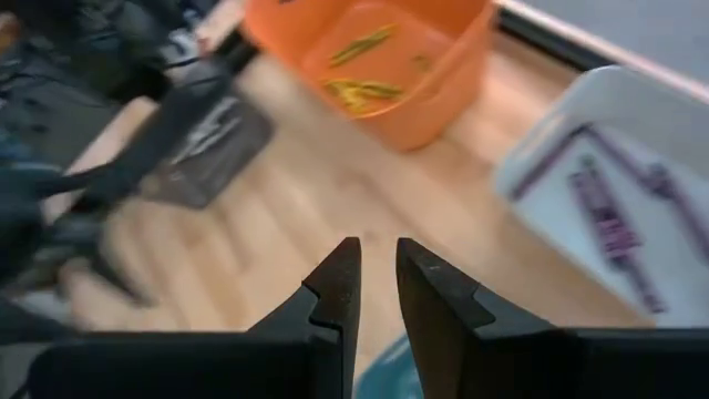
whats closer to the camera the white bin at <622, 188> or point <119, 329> The white bin at <622, 188>
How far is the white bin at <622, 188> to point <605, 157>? About 3 centimetres
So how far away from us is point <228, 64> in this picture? About 59 centimetres
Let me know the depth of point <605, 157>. About 33 centimetres
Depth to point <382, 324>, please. About 37 centimetres
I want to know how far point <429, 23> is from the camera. About 45 centimetres
